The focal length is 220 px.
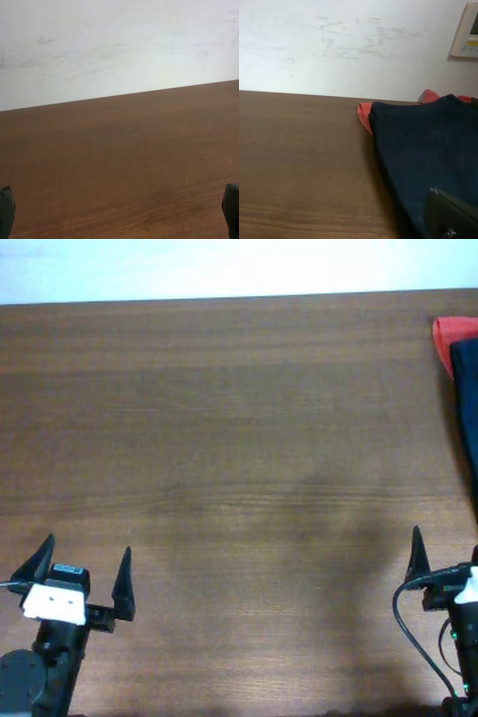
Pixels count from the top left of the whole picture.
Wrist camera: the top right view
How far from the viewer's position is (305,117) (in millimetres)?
504

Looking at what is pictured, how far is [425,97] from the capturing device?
0.684 meters

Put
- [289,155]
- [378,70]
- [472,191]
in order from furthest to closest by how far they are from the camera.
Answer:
1. [378,70]
2. [289,155]
3. [472,191]

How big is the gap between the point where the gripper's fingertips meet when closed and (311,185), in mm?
244

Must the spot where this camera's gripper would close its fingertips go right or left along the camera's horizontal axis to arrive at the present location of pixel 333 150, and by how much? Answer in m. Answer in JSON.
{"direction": "left", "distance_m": 0.033}

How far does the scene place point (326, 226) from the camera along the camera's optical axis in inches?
10.55

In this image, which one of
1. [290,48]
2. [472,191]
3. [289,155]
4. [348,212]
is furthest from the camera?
[290,48]

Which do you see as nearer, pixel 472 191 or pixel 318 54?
pixel 472 191

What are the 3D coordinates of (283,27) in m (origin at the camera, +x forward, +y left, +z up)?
(0.534, 0.193, 0.240)

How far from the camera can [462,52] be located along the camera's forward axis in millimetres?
641

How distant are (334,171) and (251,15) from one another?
44.6cm

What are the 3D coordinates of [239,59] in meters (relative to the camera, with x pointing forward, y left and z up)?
(0.550, 0.329, 0.167)

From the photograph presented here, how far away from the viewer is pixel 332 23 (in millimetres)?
551

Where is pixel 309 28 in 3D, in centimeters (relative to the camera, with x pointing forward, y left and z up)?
(54.6, 12.7, 23.8)

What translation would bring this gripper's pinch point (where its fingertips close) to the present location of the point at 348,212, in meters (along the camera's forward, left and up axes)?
(0.199, -0.001, -0.091)

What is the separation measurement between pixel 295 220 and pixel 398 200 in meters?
0.133

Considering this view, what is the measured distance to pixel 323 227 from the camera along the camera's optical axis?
26.4 centimetres

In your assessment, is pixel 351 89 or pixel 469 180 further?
pixel 351 89

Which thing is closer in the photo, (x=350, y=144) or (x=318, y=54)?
(x=350, y=144)

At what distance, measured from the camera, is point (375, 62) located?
61.9 centimetres

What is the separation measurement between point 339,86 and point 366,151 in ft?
0.897

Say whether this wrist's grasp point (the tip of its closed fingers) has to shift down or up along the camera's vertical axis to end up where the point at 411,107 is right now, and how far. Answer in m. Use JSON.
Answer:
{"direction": "up", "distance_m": 0.061}

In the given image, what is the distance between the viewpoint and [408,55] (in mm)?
626

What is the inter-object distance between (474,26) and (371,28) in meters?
0.262

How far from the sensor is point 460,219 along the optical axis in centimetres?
7.8

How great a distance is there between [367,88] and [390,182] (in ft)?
1.261

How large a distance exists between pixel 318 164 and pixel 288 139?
0.320 feet
